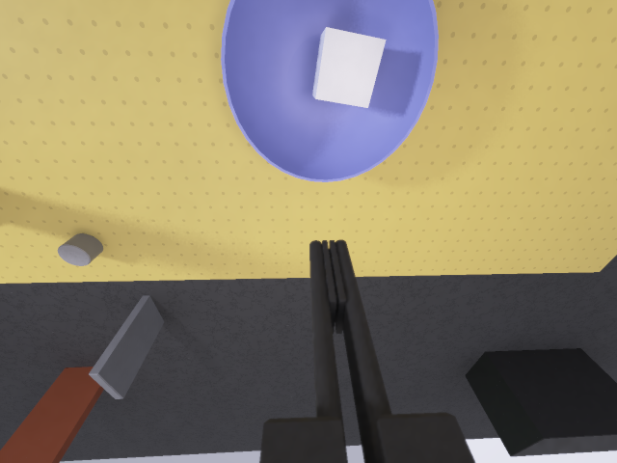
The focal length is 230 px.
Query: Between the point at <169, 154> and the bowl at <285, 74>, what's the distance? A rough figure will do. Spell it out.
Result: Seventeen centimetres
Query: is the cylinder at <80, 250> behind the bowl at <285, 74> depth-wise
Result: Yes
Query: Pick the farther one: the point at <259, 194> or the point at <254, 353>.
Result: The point at <254, 353>
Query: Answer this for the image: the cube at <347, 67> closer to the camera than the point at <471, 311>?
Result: Yes
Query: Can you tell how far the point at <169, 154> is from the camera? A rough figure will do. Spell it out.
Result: Twenty-nine centimetres
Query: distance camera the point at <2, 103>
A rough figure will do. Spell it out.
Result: Twenty-five centimetres
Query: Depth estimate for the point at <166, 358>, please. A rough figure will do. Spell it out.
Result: One hundred seventy-nine centimetres
